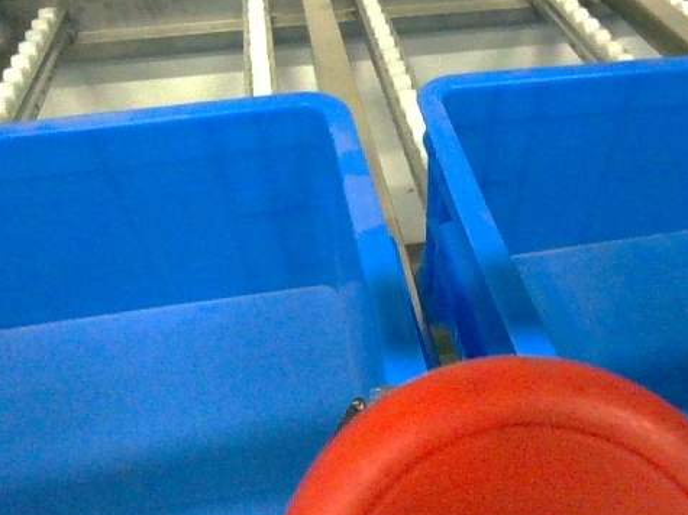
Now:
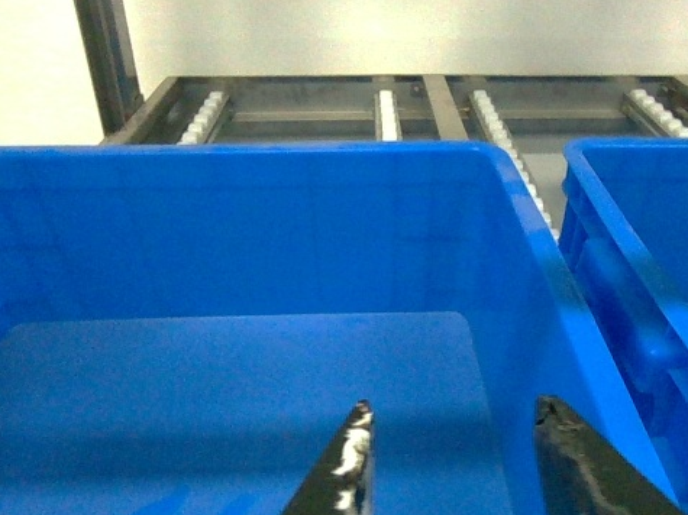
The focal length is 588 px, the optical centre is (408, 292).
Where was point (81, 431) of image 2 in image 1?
out of view
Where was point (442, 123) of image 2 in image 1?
[316, 35]
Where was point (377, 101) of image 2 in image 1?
[245, 8]
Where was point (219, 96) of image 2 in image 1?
[51, 13]
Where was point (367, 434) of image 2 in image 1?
on the gripper
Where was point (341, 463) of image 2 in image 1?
on the gripper
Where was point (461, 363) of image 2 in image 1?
[331, 352]
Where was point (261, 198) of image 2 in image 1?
[46, 190]
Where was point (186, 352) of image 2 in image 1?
[2, 375]
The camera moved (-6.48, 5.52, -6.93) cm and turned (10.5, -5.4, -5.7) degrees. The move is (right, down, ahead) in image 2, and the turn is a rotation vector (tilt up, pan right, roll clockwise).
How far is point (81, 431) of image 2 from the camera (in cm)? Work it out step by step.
Match in image 1: out of view, so can't triangulate
Estimated depth: about 41.5 cm
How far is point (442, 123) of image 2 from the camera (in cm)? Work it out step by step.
Match in image 1: (316, 35)
Lens distortion: small
With the camera's turn undone = (316, 35) rotated by (-10.5, 5.4, 5.7) degrees = (395, 152)
Disparity in x = 395 - 442 = -47 px
Pixels from centre = 395 - 408 = -13 px
Depth = (focal length * move right - pixels from centre * move ahead) / disparity = (588 * (-6.48) - (-13) * (-6.93)) / (-47) = (-3810.24 - 90.09) / (-47) = -3900.33 / (-47) = 83.0 cm
